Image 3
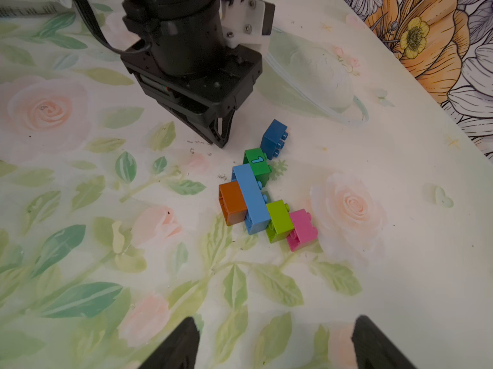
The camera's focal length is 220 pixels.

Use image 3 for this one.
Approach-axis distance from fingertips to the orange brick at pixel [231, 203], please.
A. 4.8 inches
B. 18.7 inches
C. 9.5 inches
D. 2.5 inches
A
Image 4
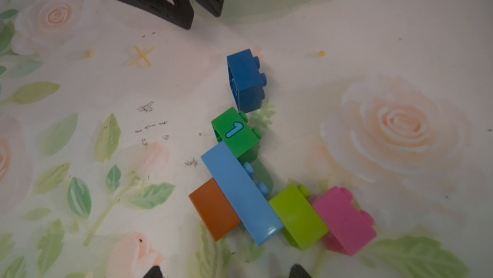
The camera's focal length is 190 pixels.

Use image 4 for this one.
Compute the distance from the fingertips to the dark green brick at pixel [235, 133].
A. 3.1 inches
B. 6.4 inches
A
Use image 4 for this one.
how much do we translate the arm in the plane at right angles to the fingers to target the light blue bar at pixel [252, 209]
right by 0.6 inches, up by 0.5 inches
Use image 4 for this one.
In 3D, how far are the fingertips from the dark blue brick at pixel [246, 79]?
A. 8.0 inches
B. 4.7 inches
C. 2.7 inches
B
